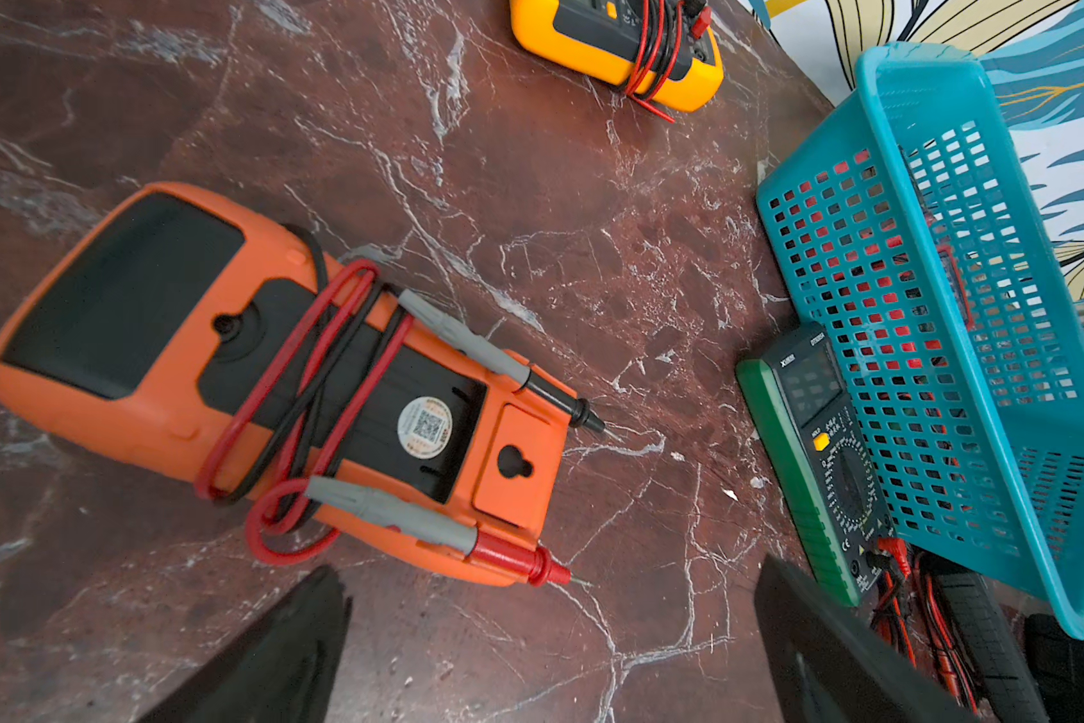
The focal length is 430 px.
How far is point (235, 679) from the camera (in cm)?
6.6
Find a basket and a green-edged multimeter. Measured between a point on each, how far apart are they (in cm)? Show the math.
Basket: pixel (897, 211), depth ≈ 25.5 cm
Green-edged multimeter: pixel (795, 392), depth ≈ 28.9 cm
Gap in the image plane ≈ 11.3 cm
Depth gap = 28.9 − 25.5 = 3.4 cm
Distance = √(gap in the image plane² + depth gap²) = √(11.3² + 3.4²) = 11.8 cm
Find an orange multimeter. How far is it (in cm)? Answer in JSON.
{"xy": [137, 347], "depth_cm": 11.6}
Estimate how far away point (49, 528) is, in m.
0.132
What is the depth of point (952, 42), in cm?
41.9
